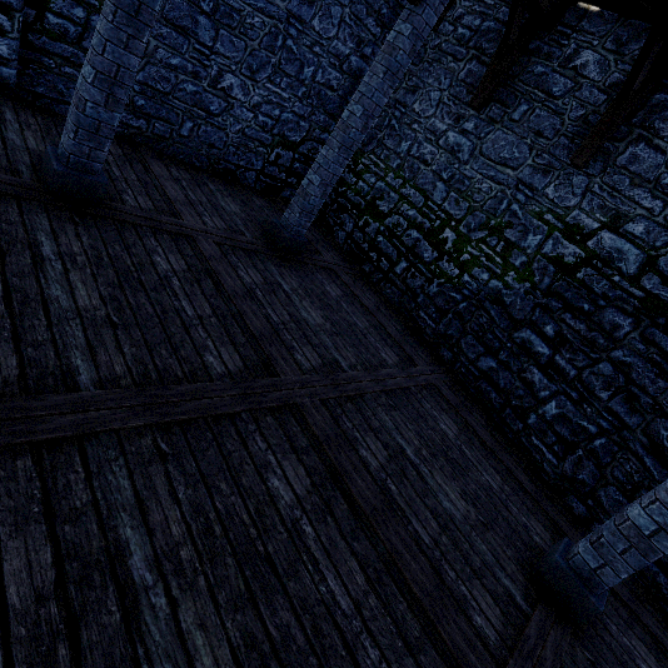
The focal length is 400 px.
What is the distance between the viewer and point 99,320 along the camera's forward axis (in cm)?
354

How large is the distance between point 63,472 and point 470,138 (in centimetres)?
791

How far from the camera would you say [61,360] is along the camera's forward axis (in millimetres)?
3051

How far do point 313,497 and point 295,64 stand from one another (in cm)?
785

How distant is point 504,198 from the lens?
6943 millimetres

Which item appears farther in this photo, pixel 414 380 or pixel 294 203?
pixel 294 203

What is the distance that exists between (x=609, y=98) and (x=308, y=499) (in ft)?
23.7

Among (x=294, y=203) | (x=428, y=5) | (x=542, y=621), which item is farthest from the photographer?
(x=294, y=203)

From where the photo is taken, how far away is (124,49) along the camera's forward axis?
3.90m

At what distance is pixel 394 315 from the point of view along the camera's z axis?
310 inches

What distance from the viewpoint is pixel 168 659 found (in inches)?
83.8

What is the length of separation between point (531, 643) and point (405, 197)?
732cm

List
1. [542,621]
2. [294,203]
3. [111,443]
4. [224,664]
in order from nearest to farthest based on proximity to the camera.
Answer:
[224,664] → [111,443] → [542,621] → [294,203]

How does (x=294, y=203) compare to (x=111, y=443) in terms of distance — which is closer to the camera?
(x=111, y=443)

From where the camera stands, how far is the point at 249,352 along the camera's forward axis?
4.39 metres

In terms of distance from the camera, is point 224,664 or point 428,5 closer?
point 224,664

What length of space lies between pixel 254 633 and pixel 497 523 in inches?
124

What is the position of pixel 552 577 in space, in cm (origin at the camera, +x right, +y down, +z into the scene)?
(217, 240, 404)

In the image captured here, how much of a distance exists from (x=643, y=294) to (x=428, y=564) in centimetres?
495

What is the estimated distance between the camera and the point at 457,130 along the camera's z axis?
7552mm

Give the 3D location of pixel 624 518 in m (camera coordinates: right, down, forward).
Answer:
(2.70, 1.70, 3.72)

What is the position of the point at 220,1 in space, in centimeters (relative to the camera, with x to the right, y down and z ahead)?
(-183, -539, 624)

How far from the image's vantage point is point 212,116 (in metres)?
7.47
